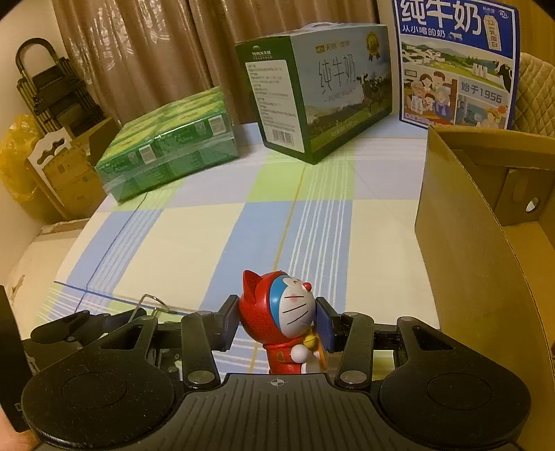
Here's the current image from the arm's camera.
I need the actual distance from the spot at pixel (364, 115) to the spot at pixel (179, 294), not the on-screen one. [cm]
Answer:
I get 41.7 centimeters.
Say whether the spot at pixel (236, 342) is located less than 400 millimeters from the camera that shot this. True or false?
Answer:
True.
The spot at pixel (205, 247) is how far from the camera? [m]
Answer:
0.319 meters or so.
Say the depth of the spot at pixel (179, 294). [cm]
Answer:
27.7 centimeters.
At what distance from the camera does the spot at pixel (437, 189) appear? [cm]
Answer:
Roughly 18.2 centimeters from the viewpoint.
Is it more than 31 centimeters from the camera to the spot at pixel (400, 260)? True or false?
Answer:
False.
